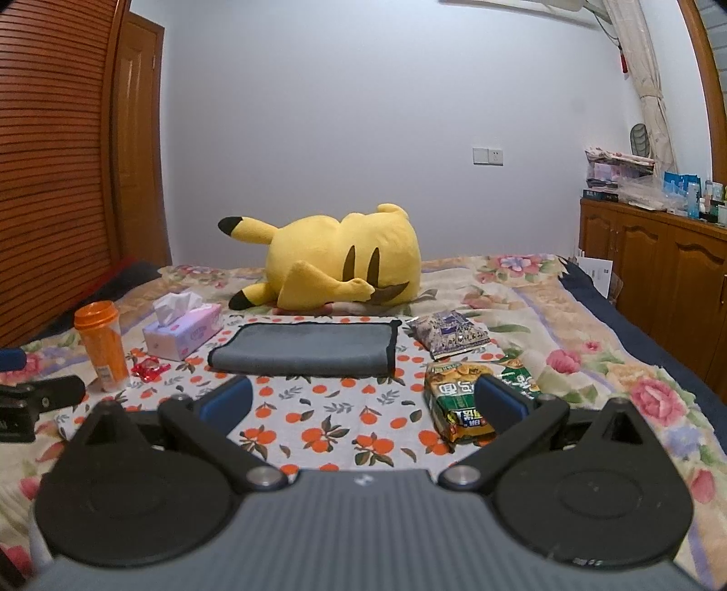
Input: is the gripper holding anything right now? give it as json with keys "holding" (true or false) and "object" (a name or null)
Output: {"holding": false, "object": null}
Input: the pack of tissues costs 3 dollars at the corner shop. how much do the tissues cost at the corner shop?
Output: they cost 3 dollars.
Input: Please estimate how far the surface at (x=440, y=128) lies from the green snack bag at pixel (x=459, y=409). Reply in plain English.
Output: The real-world distance between the surface at (x=440, y=128) and the green snack bag at pixel (x=459, y=409) is approximately 167.8 cm.
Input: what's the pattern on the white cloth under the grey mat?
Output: it has orange-red fruit or flower shapes with dark leaves and stems.
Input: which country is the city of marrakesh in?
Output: marrakesh is in morocco.
Input: Which is at a greater distance from the camera, the surface at (x=577, y=45) or the surface at (x=111, y=337)? Reply in plain English.
Output: Between the surface at (x=577, y=45) and the surface at (x=111, y=337), the one lying at greater depth is the surface at (x=577, y=45).
Input: In terms of distance from the camera, by what margin does the surface at (x=156, y=332) exceed the green snack bag at pixel (x=459, y=409)? Reply in plain English.
Output: The depth gap between the green snack bag at pixel (x=459, y=409) and the farther surface at (x=156, y=332) is 17.7 cm.
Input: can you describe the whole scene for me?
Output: it's a room with pale walls, wooden doors or panels on the left and a wooden cabinet on the right. in the middle is a surface covered in floral cloth, with a tissue box, an orange container, a dark grey mat and a couple of shiny packets on it. a big yellow pikachu plush is lying at the back, and black gripper parts fill the front of the view.
